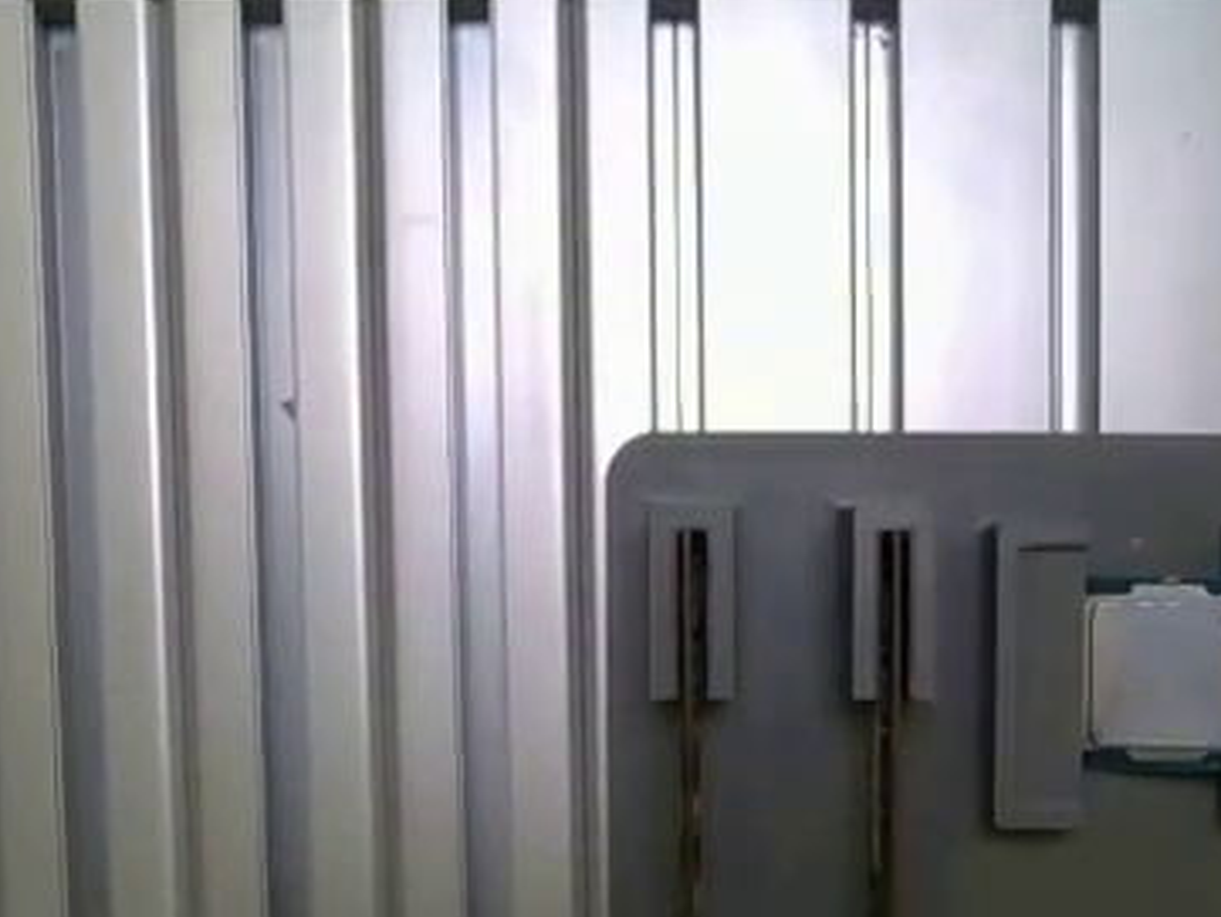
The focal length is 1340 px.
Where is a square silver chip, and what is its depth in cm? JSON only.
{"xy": [1175, 647], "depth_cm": 25.0}
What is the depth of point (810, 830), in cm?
25.8
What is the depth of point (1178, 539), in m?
0.256
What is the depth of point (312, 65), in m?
0.256
